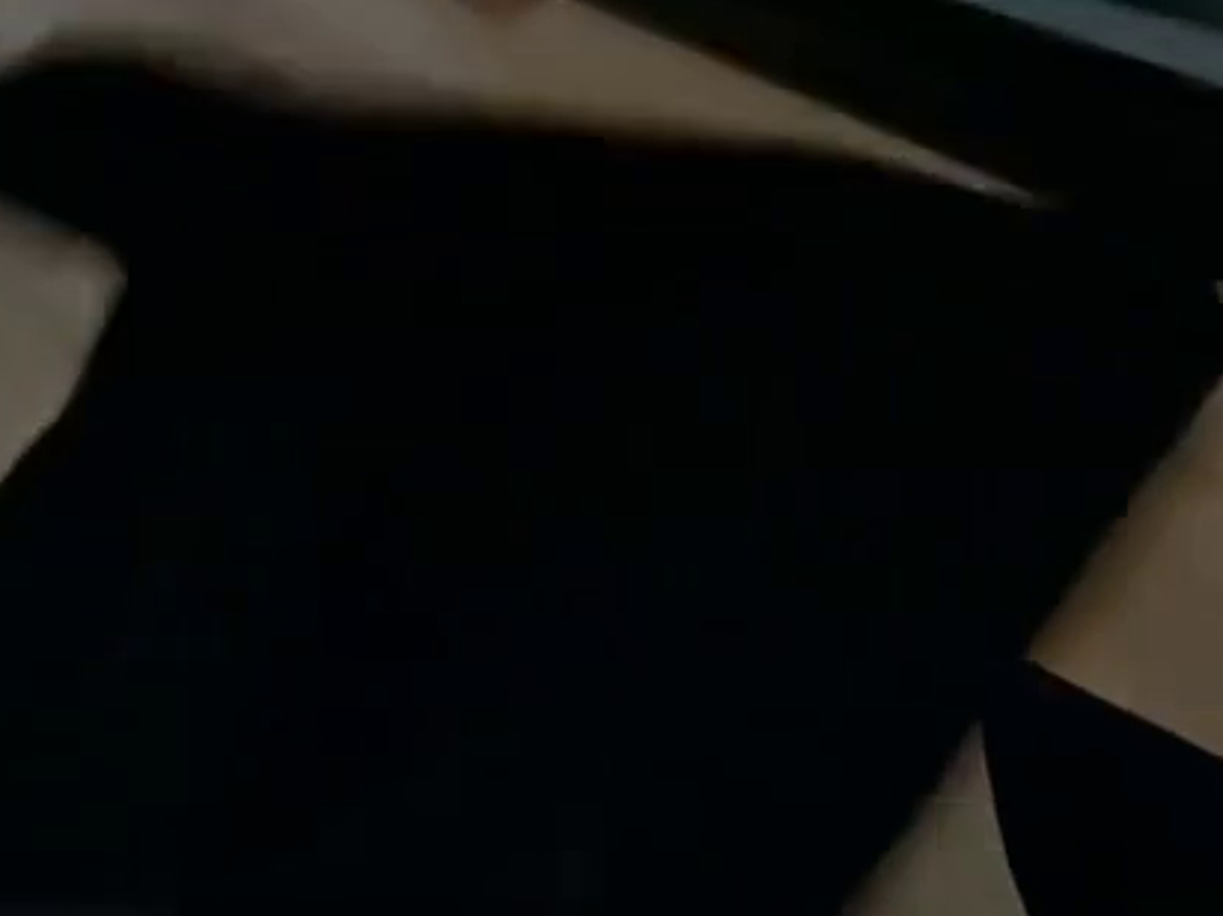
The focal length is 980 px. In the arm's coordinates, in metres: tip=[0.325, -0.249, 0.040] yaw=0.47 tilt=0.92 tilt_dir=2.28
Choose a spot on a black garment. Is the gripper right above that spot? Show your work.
Black garment: at (391, 724)
Going straight down, the gripper lands at: (859, 794)
Gap right in the image ≈ -0.082 m
Gap up in the image ≈ 0.018 m
Image right, in the arm's axes = (cos(yaw), sin(yaw)) = (cos(0.47), sin(0.47)) = (0.892, 0.453)
Image up, in the arm's axes = (-sin(yaw), cos(yaw)) = (-0.453, 0.892)
Move = gap right × image right + gap up × image up = -0.082 × (0.892, 0.453) + 0.018 × (-0.453, 0.892) = (-0.081, -0.021) m
Goal = tip + move = (0.325, -0.249) + (-0.081, -0.021) = (0.244, -0.270) m
Length of the move = √((-0.081)² + (-0.021)²) = 0.084 m
Lined up (within 0.02 m)? 0.084 ≥ 0.02, so no
